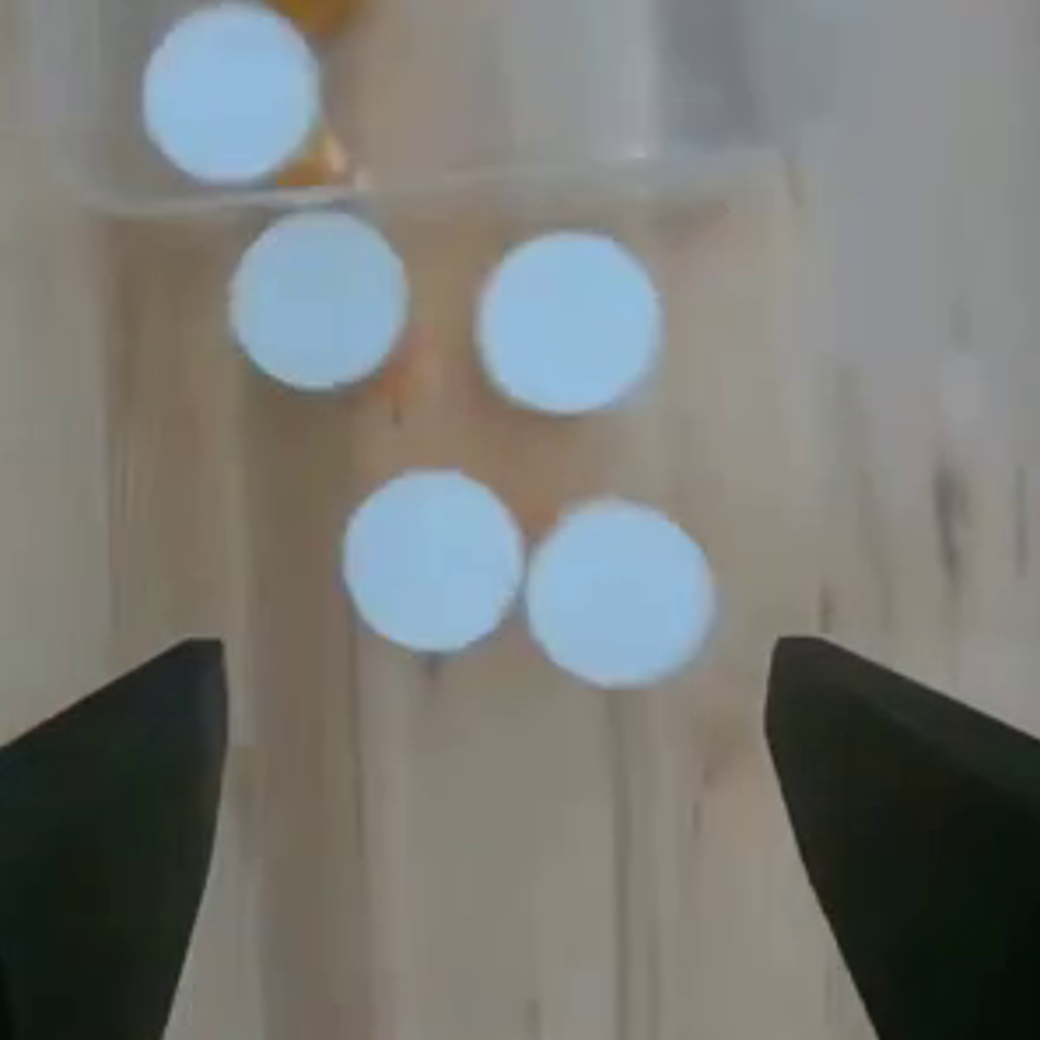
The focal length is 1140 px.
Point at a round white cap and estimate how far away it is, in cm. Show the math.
Position in the image: (432, 544)
Edge pixels: (369, 498), (495, 625)
Span in the image = sqrt((495 - 369)^2 + (625 - 498)^2) = 179 px
Physical span: about 4.4 cm
Depth = focal length * physical span / span in the image = 1140 * 4.4 / 179 = 28.0 cm
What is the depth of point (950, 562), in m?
0.33
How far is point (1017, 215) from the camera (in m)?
0.33
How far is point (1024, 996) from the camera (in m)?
0.07
